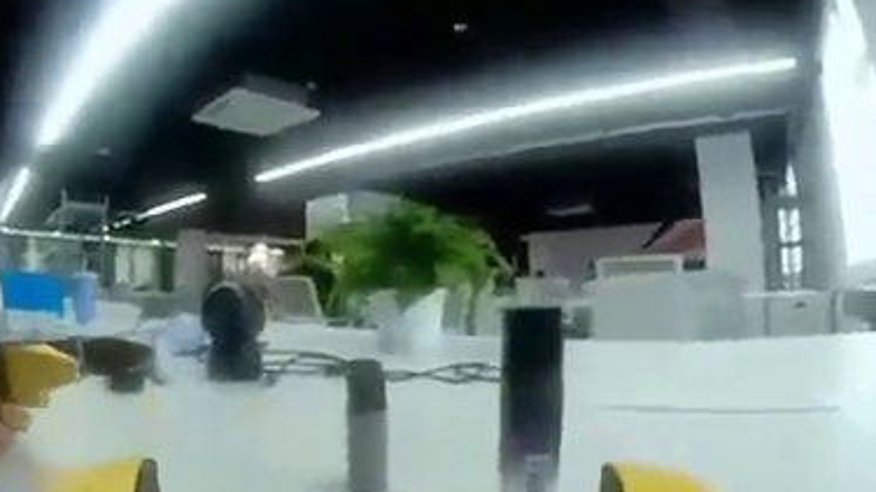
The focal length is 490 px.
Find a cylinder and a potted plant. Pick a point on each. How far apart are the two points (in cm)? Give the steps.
Cylinder: pixel (532, 325), depth ≈ 23.1 cm
Potted plant: pixel (399, 259), depth ≈ 94.6 cm
Offset across the image ≈ 6.2 cm
Depth offset = 94.6 - 23.1 = 71.5 cm
Straight-line distance = sqrt(offset across the image^2 + depth offset^2) = sqrt(6.2^2 + 71.5^2) = 71.8 cm
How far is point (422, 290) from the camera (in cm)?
95.5
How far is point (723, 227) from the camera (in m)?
4.20
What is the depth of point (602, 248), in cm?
513.2
